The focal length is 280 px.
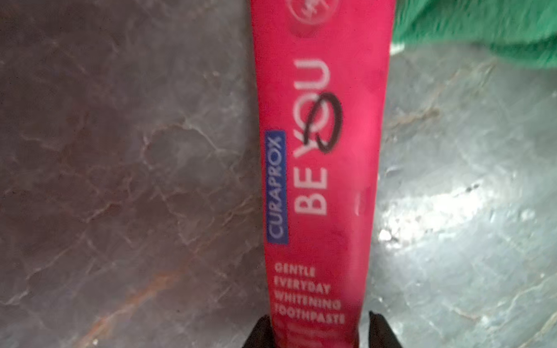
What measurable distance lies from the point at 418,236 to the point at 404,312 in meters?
0.031

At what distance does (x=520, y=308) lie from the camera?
0.098 meters

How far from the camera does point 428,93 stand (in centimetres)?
8.8

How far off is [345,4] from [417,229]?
0.075 m

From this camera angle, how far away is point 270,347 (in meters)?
0.089

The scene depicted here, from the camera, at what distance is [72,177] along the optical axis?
0.112 m

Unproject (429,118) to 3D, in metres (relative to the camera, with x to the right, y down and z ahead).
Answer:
(0.052, -0.018, 0.089)

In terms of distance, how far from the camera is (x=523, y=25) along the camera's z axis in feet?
0.216

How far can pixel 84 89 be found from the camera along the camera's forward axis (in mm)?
105

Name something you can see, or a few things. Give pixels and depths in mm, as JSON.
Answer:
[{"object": "table", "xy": [99, 139], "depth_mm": 108}, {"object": "black pen scribble", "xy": [324, 123], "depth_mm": 75}, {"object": "red Curaprox toothpaste tube", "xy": [313, 192], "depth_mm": 78}]

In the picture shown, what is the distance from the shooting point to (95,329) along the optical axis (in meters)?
0.125

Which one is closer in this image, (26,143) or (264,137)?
(264,137)

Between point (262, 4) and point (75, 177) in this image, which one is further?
point (75, 177)

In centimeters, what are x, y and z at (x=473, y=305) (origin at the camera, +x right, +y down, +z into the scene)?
(7.8, 4.9, 10.1)

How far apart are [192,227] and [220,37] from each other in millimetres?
63

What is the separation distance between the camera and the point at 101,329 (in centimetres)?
12.5

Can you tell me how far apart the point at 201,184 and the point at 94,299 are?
63 millimetres
